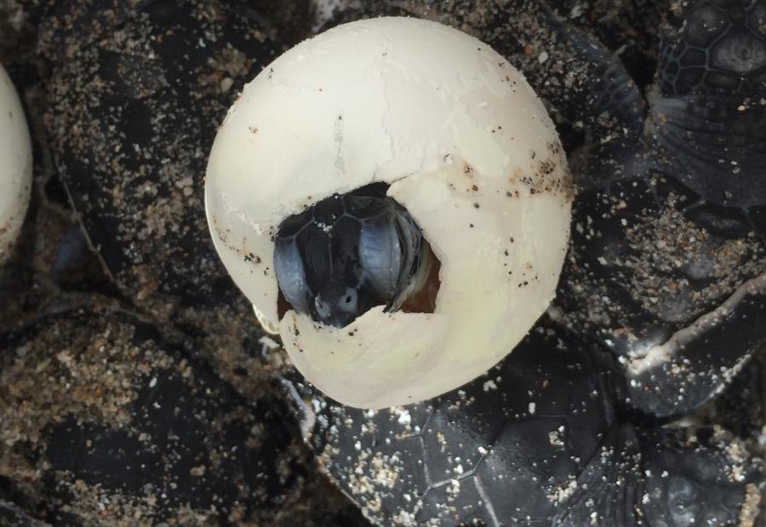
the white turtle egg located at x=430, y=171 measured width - 4.0 centimetres.
